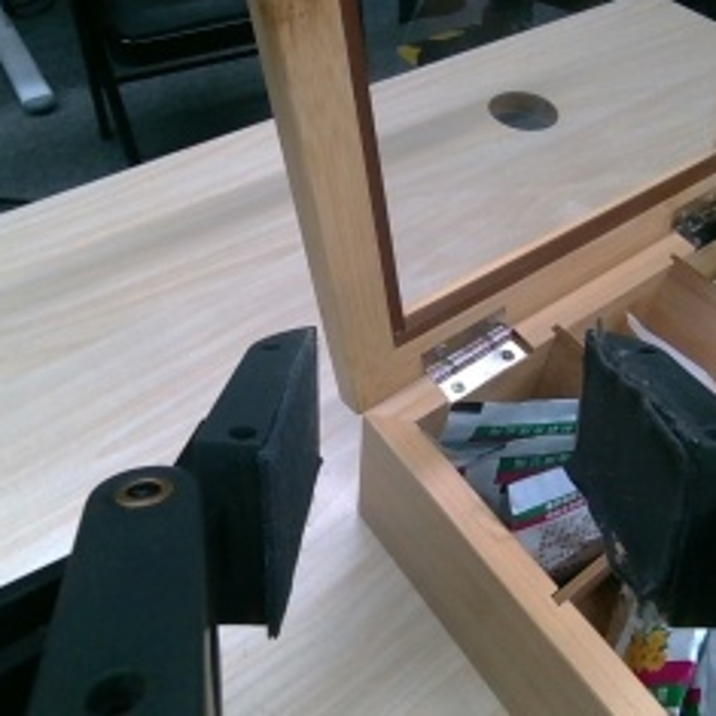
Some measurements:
From where this photo was taken, how far away is the hinge located at (479,354)?
23.3 centimetres
is the hinge located at (479,354) thinner than 4 centimetres across
yes
What's the camera depth reading for the box?
22.4 centimetres
